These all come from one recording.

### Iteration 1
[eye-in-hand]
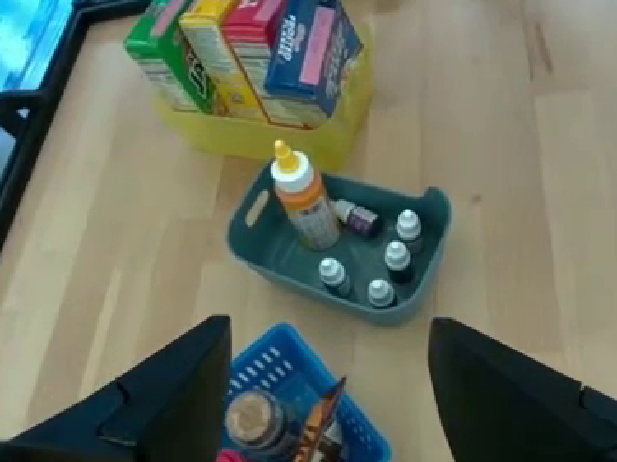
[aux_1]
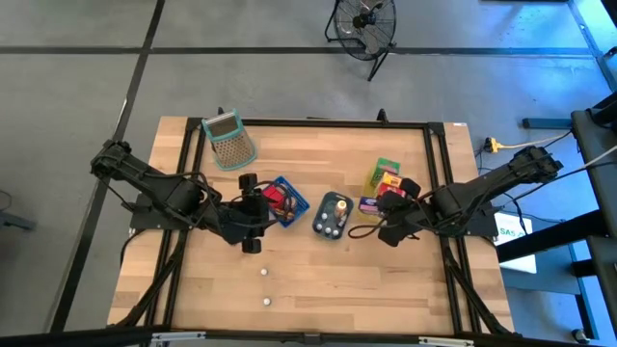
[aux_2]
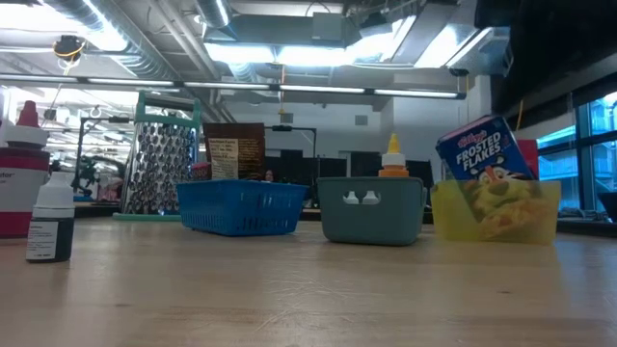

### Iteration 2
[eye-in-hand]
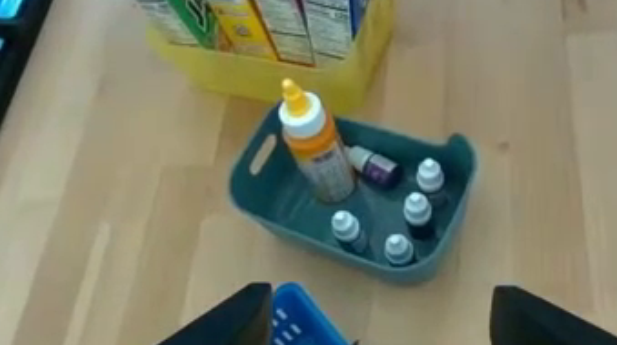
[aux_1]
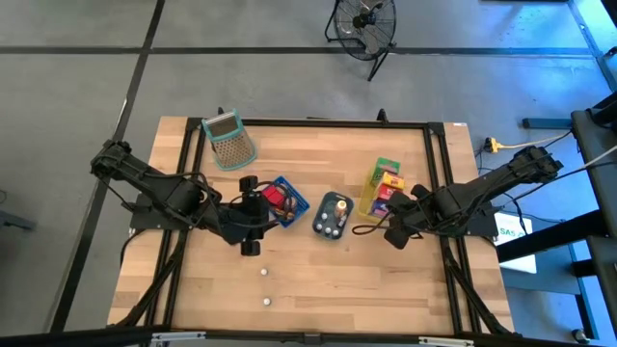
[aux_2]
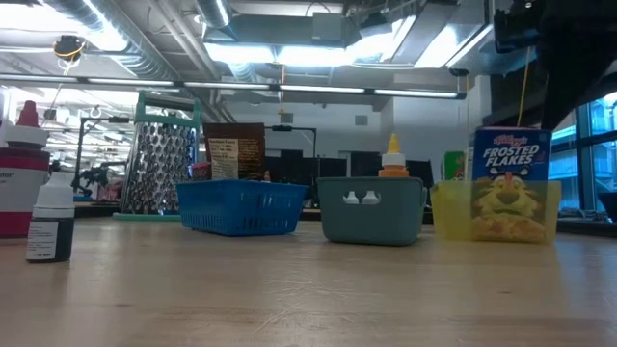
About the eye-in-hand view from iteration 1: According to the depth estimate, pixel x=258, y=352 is 0.361 m from the camera.
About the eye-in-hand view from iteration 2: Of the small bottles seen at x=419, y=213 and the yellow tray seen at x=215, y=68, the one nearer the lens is the small bottles.
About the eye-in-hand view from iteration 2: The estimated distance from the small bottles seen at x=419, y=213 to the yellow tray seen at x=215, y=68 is 0.223 m.
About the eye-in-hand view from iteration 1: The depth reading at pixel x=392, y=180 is 0.466 m.
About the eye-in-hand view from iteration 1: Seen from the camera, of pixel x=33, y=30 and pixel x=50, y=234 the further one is pixel x=33, y=30.
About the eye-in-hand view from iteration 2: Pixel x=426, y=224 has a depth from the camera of 0.383 m.
